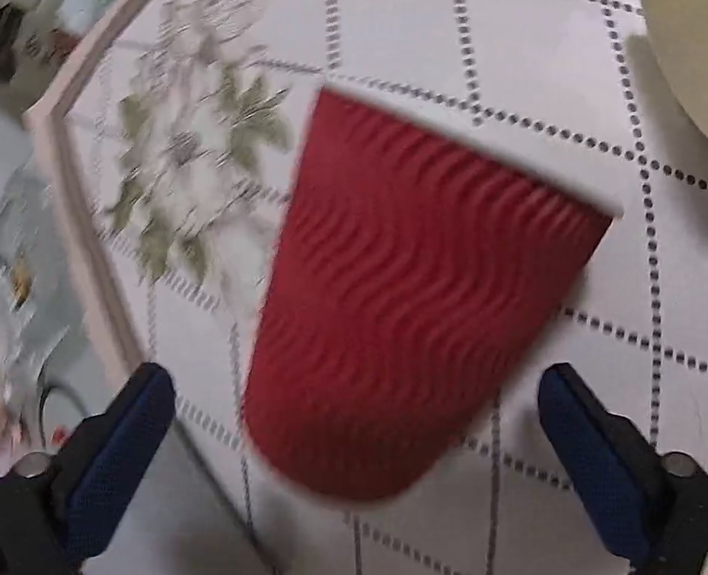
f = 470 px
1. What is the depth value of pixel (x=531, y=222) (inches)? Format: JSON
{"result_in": 3.8}
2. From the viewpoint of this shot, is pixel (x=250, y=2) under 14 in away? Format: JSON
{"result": true}
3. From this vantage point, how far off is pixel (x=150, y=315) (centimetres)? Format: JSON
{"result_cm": 24.6}
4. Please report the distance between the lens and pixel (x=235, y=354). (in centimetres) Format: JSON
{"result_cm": 21.8}
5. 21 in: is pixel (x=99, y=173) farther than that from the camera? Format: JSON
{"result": false}
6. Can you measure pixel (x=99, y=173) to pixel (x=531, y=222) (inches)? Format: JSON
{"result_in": 10.9}
